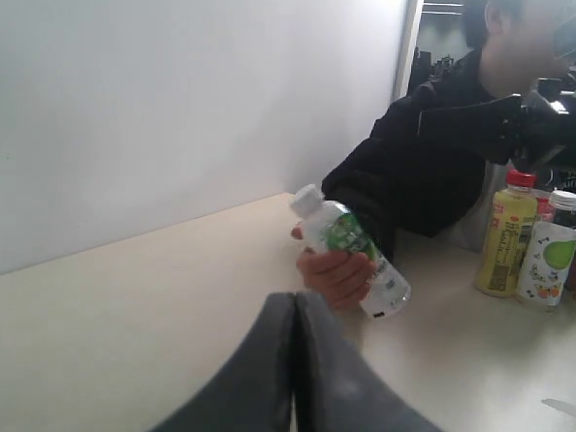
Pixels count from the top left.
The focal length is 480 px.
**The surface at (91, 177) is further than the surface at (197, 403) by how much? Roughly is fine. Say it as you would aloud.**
sixty-nine centimetres

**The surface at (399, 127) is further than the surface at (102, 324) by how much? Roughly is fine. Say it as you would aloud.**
twenty-five centimetres

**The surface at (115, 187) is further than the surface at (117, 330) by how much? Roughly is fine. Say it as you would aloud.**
twenty-two centimetres

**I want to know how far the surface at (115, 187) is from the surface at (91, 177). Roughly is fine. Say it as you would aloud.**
five centimetres

